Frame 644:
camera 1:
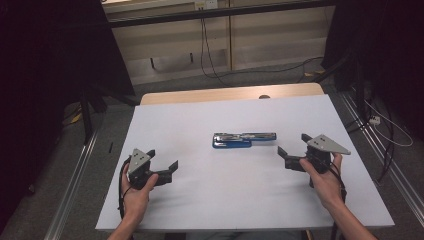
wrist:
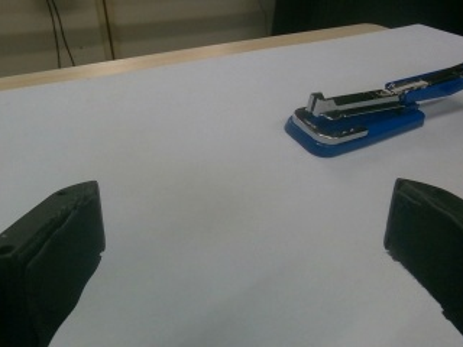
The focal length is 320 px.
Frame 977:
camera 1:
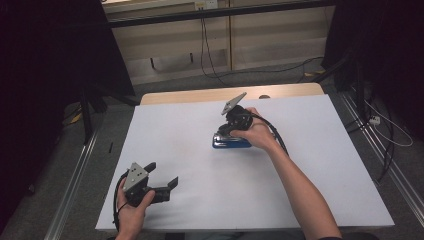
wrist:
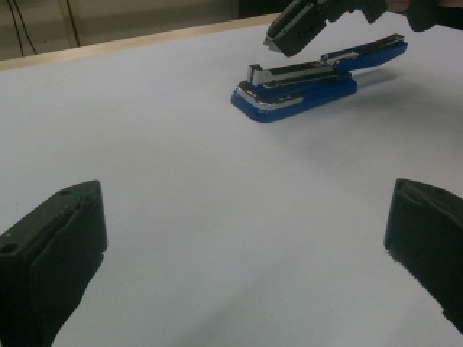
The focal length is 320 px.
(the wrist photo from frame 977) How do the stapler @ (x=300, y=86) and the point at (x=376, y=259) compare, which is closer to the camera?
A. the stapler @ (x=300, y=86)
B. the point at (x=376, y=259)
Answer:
B.
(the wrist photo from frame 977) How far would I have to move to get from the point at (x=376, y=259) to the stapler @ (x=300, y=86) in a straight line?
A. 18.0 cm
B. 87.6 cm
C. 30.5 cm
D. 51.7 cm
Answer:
A.
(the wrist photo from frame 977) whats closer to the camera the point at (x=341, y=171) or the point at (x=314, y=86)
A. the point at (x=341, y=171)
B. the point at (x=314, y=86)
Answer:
A.
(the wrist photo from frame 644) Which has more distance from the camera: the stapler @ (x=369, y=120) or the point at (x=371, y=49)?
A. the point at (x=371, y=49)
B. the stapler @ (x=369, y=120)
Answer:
A.
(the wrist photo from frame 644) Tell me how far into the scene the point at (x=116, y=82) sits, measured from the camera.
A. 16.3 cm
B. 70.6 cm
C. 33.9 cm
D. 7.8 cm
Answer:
C.
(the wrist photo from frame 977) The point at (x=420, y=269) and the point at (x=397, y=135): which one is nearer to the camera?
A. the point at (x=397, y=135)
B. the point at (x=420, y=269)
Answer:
B.
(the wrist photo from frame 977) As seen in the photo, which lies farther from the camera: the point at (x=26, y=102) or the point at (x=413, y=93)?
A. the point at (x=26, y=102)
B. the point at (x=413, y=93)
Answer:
B.
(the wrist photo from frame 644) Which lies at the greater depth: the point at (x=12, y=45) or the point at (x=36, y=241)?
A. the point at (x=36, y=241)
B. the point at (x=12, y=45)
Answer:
B.
